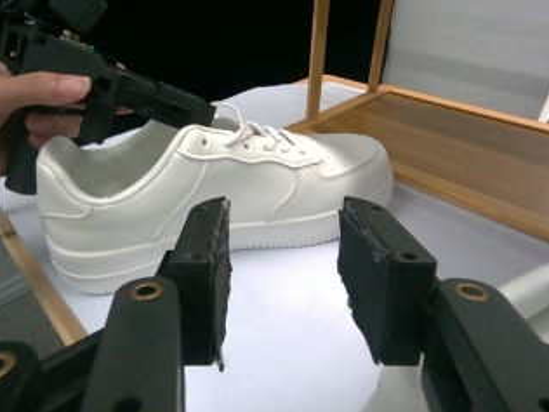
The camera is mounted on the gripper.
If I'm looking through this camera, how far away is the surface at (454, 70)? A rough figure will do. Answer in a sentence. The surface at (454, 70) sits 1.82m from the camera.
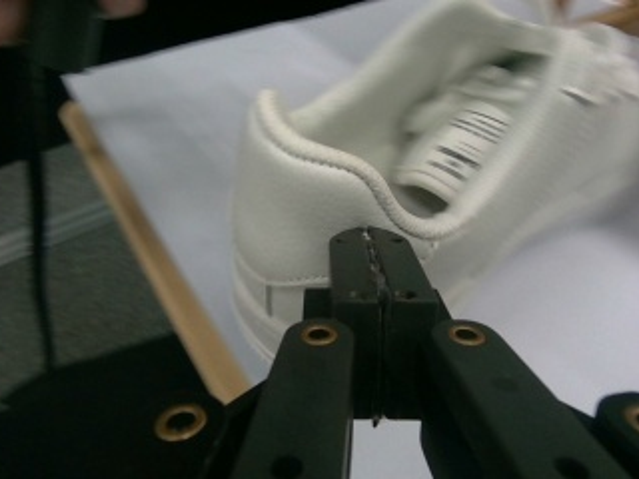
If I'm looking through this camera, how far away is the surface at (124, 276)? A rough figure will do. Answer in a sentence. The surface at (124, 276) sits 0.99m from the camera.
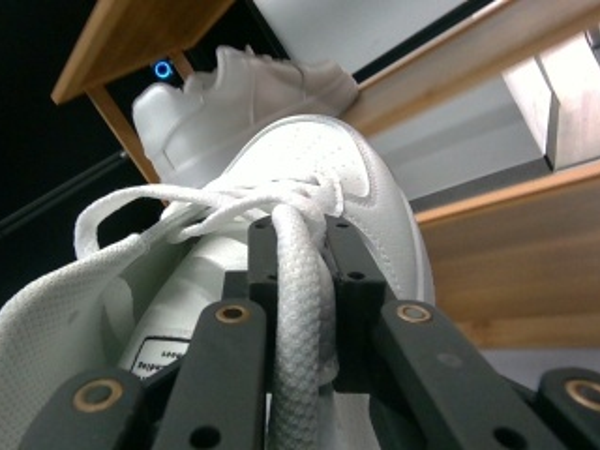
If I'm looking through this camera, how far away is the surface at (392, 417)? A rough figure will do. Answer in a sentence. The surface at (392, 417) sits 0.07m from the camera.
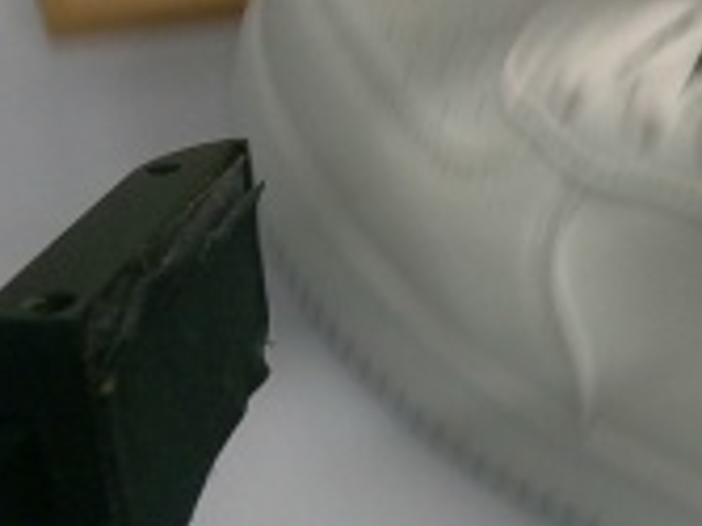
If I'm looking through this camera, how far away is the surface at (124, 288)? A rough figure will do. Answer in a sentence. The surface at (124, 288) sits 0.08m from the camera.
